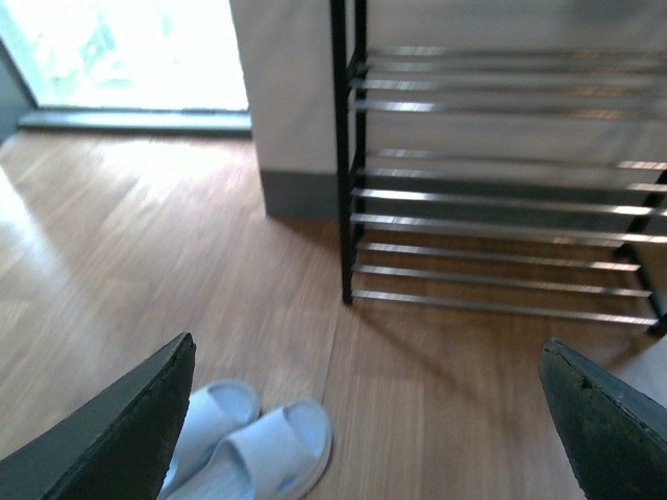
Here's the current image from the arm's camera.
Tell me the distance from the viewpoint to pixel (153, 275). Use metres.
0.788

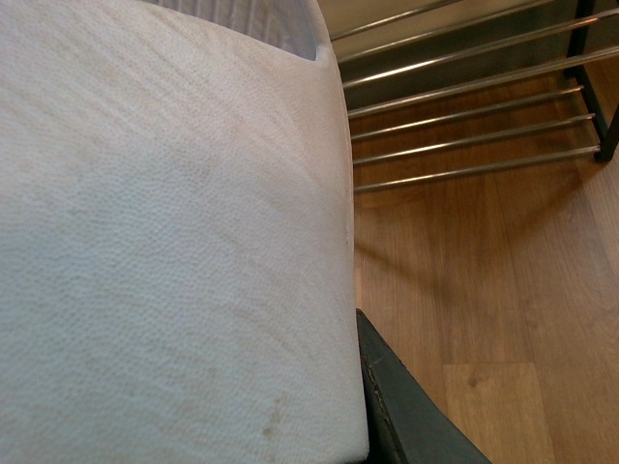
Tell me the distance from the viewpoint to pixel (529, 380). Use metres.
0.441

